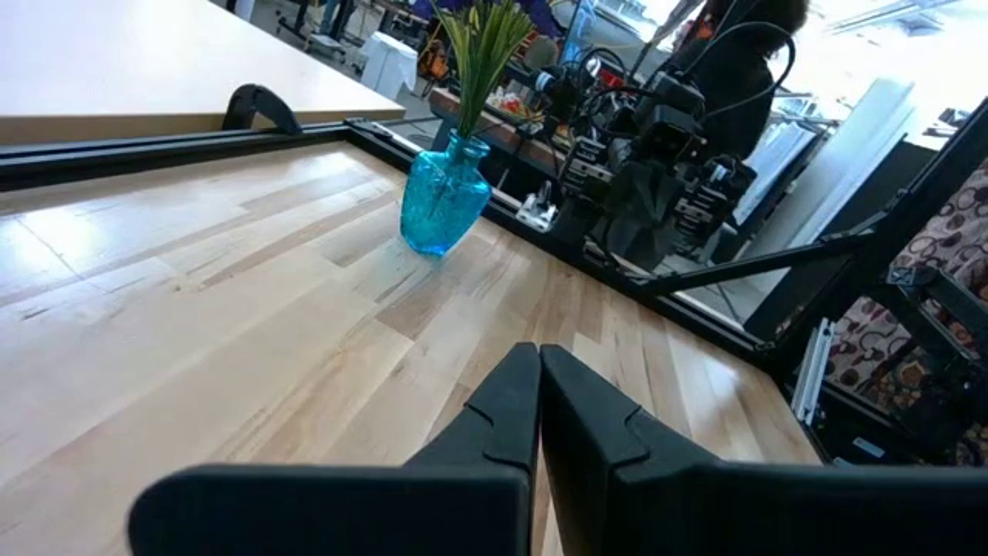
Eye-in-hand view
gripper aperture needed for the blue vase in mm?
approx. 80 millimetres
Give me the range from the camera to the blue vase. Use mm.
approx. 498 millimetres
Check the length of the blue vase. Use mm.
approx. 125 millimetres
